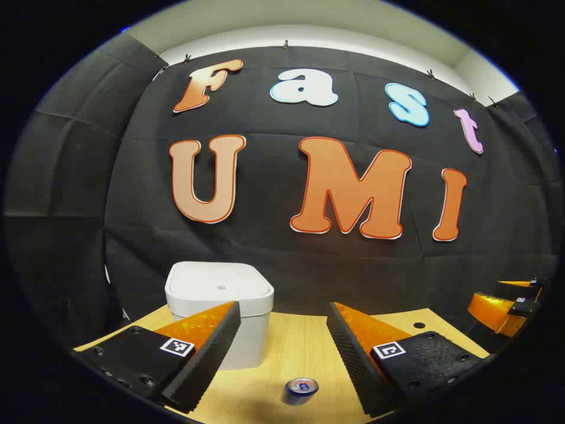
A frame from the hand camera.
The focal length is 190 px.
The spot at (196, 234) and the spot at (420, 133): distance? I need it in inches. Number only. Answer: 35.5
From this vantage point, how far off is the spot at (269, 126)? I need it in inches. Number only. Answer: 21.4
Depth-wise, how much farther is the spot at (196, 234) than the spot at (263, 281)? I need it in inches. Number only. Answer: 9.0
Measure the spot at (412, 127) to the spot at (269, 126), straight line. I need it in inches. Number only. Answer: 19.8
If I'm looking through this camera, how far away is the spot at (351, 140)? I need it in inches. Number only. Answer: 20.5
